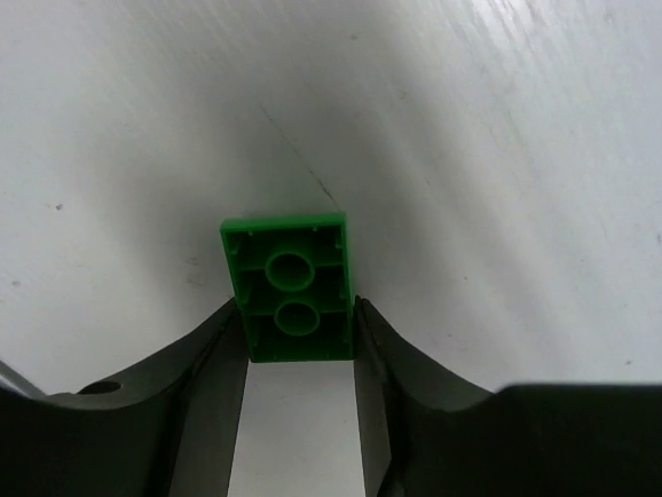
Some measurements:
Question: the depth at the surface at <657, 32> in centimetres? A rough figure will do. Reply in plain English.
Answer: The camera sees the surface at <657, 32> at a depth of 11 cm.

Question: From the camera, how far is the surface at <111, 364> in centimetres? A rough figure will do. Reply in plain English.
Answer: The estimated depth of the surface at <111, 364> from the camera is 18 cm.

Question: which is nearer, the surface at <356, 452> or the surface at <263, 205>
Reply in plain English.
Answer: Between the surface at <356, 452> and the surface at <263, 205>, the one more in the foreground is the surface at <263, 205>.

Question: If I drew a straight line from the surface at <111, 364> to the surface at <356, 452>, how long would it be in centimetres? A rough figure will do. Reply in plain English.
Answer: The 3D distance between the surface at <111, 364> and the surface at <356, 452> comes to 11 cm.

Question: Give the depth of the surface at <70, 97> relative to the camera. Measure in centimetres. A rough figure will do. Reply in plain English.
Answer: The estimated depth of the surface at <70, 97> from the camera is 12 cm.

